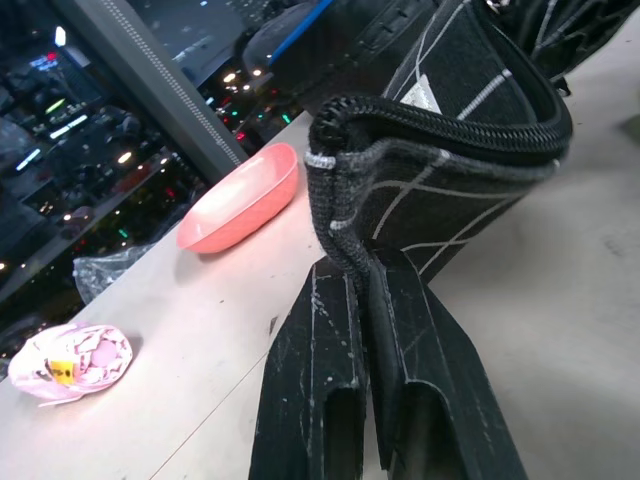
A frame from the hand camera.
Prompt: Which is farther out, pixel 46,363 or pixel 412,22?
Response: pixel 412,22

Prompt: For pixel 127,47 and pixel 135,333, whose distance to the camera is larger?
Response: pixel 127,47

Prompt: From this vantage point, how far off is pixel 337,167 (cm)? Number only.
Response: 6.6

